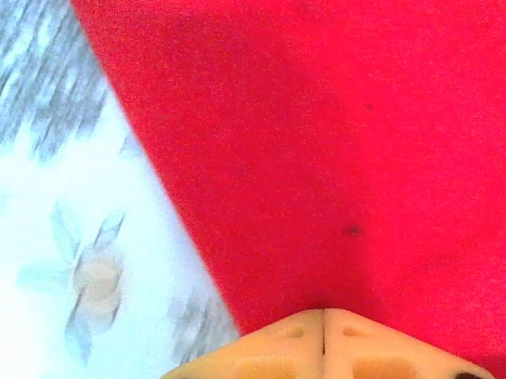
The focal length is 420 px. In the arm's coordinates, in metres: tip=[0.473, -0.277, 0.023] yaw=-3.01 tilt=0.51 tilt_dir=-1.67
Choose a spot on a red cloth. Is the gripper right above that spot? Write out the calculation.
Red cloth: at (393, 114)
Going straight down, the gripper lands at: (322, 329)
Offset right in the image ~ 0.016 m
Offset up in the image ~ 0.047 m
Image right, in the arm's axes = (cos(yaw), sin(yaw)) = (cos(-3.01), sin(-3.01)) = (-0.991, -0.131)
Image up, in the arm's axes = (-sin(yaw), cos(yaw)) = (0.131, -0.991)
Move = offset right * image right + offset up * image up = 0.016 * (-0.991, -0.131) + 0.047 * (0.131, -0.991) = (-0.010, -0.049) m
Target = tip + move = (0.473, -0.277) + (-0.010, -0.049) = (0.463, -0.326) m
Length of the move = sqrt((-0.010)**2 + (-0.049)**2) = 0.050 m
Lined up (within 0.02 m)? 0.050 >= 0.02, so no
